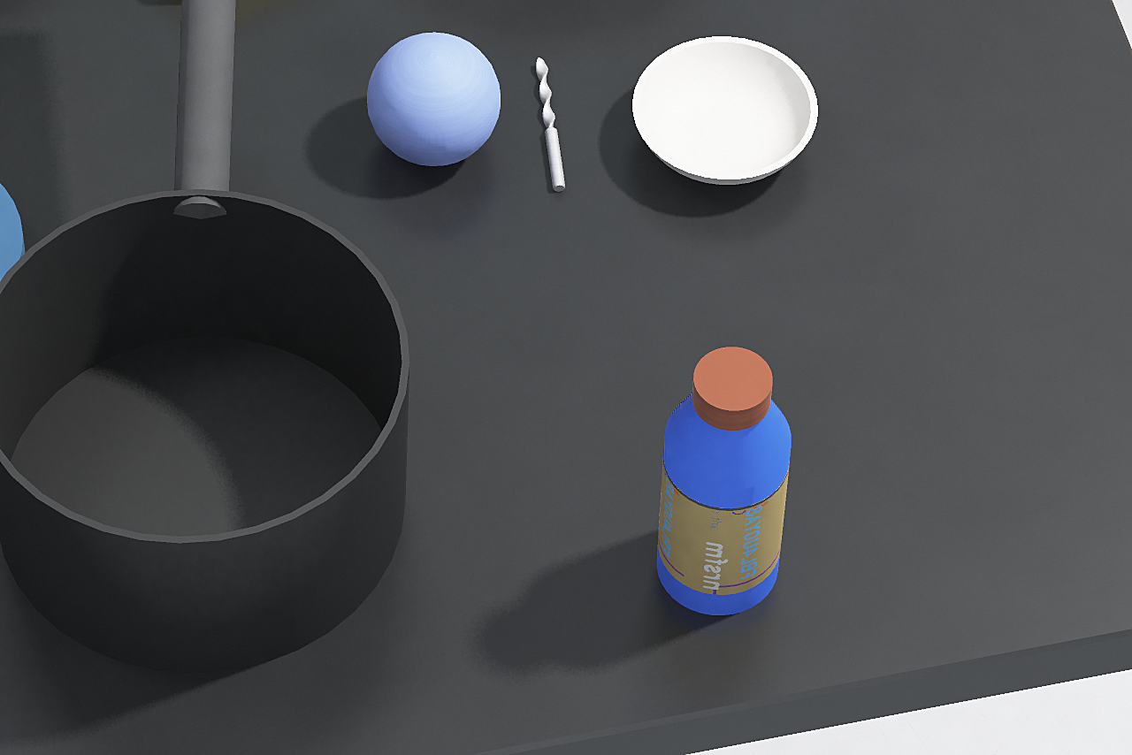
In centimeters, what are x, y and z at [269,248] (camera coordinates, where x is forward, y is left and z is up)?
(178.5, 11.9, 5.2)

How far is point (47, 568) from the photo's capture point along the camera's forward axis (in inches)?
67.70

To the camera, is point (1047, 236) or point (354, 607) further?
point (1047, 236)

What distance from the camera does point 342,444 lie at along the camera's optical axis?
1.807 metres

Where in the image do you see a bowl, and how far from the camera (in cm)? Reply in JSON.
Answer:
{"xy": [724, 110], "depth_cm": 191.5}

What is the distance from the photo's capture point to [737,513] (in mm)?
1709

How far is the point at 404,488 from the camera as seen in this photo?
1.776 metres

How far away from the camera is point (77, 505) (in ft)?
5.862

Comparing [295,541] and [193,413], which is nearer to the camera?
[295,541]

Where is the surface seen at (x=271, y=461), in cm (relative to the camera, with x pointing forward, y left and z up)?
(180.1, 11.9, -3.4)

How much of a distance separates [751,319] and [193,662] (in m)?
0.285

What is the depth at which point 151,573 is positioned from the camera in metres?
1.687

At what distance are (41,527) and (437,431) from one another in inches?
7.65

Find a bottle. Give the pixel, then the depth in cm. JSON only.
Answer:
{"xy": [723, 486], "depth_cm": 169.5}

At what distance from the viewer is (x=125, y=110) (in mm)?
1914

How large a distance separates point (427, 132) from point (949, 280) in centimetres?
22.8

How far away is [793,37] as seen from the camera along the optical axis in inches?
76.59

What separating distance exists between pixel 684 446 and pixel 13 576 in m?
0.280
